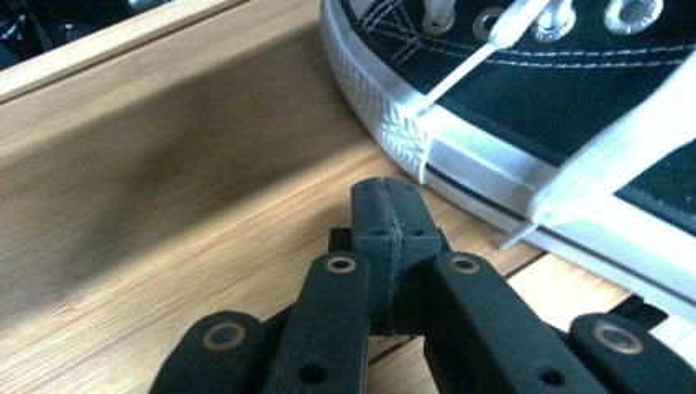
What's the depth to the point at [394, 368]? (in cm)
I'd estimate 9.7 centimetres.

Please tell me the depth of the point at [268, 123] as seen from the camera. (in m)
Depth: 0.150 metres.

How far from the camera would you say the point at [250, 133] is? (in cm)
It's about 14.8 centimetres away.

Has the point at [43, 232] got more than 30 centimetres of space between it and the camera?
No.

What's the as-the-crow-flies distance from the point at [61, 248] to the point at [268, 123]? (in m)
approx 0.089 metres

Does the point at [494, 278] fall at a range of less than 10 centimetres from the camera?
Yes.

